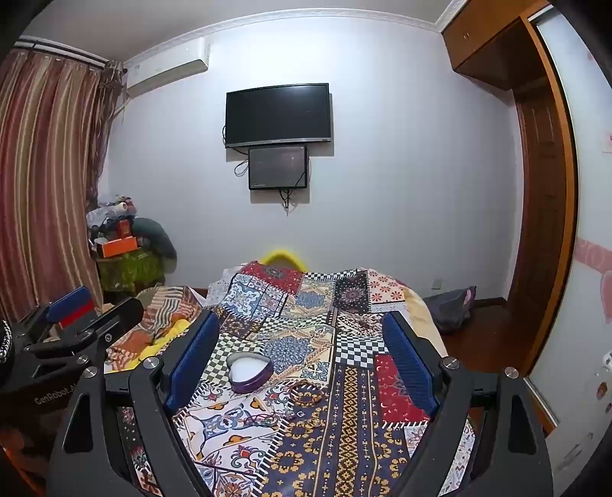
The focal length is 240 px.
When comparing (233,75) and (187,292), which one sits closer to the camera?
(187,292)

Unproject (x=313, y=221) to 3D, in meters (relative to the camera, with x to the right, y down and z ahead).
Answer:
(0.103, -0.219, 1.627)

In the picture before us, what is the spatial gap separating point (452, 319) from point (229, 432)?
160.8 centimetres

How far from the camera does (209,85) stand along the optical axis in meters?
1.43

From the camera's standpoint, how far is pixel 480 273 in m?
1.59

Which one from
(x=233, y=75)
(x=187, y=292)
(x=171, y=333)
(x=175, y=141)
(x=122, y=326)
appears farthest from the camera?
(x=175, y=141)

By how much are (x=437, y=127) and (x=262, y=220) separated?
149.6cm

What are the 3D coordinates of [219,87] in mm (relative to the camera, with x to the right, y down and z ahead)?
(-604, -1277, 1425)

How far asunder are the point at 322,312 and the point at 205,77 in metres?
1.92

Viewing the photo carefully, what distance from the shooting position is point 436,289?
1665mm

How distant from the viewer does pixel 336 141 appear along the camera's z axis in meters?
1.47

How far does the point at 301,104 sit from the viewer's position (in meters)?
1.36

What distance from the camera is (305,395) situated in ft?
1.19

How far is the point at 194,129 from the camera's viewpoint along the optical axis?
1.53 meters

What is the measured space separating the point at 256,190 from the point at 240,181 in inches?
5.27

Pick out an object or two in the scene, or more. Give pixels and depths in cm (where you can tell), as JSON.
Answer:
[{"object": "beaded bracelet", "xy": [306, 393]}, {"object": "thin chain", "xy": [264, 419]}, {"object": "small ring", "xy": [316, 421]}, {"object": "cluttered stand", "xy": [126, 260], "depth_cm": 135.5}]

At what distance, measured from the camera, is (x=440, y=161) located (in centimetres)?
141.0

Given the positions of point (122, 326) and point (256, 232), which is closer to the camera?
point (122, 326)
